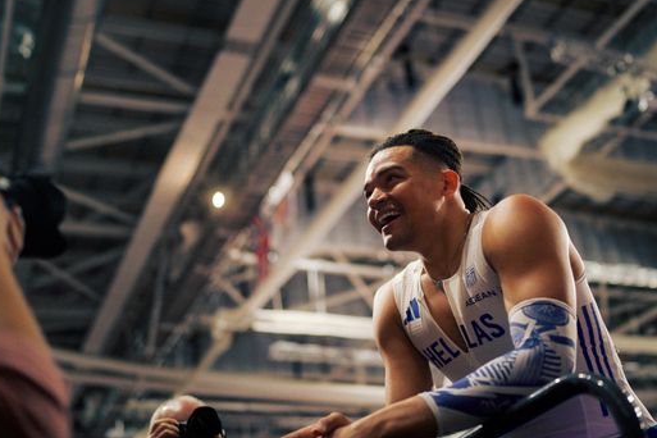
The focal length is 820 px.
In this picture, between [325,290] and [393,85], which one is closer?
[393,85]

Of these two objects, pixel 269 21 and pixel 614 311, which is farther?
pixel 614 311

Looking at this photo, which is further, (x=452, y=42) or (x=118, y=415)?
(x=118, y=415)

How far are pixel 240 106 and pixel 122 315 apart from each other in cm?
419

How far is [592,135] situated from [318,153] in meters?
3.08

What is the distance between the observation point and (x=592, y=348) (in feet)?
7.22

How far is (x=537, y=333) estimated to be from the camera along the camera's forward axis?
5.97ft

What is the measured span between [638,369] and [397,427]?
14399 mm

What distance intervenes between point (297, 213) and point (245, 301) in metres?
1.32

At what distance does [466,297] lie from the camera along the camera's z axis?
2244mm

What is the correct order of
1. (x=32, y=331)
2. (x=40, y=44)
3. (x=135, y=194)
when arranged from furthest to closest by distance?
(x=135, y=194)
(x=40, y=44)
(x=32, y=331)

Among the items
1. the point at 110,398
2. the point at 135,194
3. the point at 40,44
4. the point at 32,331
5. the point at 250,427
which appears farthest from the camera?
the point at 250,427

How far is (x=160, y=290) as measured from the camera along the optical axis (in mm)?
9558

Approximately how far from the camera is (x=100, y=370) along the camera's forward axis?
10812 millimetres

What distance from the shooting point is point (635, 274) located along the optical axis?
1138 cm

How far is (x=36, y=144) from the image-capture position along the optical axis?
281 inches

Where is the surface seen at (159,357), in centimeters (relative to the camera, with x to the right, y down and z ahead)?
(-220, 181, 1071)

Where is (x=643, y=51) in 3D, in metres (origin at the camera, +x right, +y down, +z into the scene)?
(3.48, -1.84, 9.12)

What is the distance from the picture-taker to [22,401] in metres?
1.11

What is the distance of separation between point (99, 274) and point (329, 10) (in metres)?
6.33

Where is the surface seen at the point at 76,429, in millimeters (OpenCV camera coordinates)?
(-4502, 3759, 14663)

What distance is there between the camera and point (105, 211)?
901 centimetres

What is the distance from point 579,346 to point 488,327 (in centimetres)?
24
